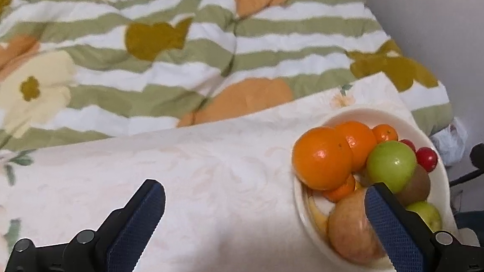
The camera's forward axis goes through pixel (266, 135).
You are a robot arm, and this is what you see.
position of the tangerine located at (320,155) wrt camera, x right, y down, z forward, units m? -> (0.046, 0.037, 0.214)
